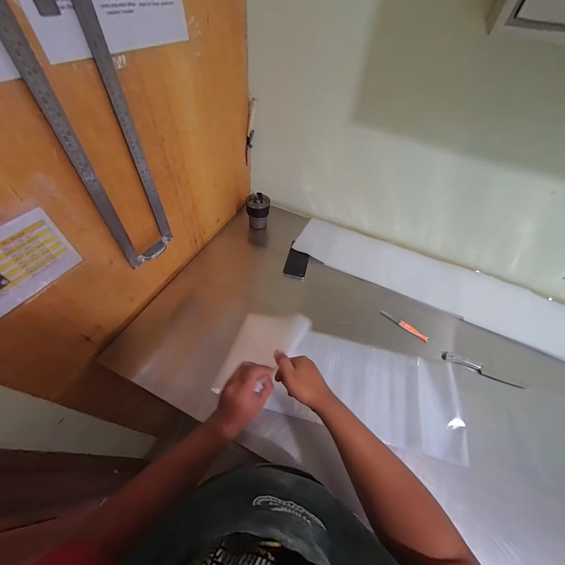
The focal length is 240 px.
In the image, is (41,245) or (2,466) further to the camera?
(2,466)

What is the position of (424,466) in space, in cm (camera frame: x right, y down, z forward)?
(30.6, 39.6, 52.7)

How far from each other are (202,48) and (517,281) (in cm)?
116.4

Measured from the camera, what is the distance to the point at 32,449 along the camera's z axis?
56.7cm

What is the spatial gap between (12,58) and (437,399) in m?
0.969

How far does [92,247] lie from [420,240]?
99.0 centimetres

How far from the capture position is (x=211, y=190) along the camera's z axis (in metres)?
0.792

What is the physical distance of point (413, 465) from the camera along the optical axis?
1.712 feet

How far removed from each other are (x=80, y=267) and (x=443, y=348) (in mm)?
922

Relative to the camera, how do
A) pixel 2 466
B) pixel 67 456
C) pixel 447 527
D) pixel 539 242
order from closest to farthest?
pixel 447 527 < pixel 2 466 < pixel 67 456 < pixel 539 242

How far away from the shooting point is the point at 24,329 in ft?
1.488

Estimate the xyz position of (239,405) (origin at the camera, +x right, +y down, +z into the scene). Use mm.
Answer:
(-71, 203, 403)

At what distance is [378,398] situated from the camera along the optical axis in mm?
596

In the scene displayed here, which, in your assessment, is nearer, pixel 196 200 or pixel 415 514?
pixel 415 514

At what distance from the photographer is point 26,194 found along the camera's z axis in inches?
14.81

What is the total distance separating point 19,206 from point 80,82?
21.4 centimetres

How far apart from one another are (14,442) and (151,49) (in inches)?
33.70

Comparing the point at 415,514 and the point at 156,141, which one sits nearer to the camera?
the point at 415,514

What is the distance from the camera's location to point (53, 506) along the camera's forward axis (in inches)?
25.35

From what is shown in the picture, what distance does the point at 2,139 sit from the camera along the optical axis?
0.335m

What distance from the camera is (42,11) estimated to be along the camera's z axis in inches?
12.56

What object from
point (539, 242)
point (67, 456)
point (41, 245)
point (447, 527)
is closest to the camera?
point (447, 527)

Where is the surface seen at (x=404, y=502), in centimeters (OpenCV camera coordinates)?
(16.1, 29.1, 32.2)
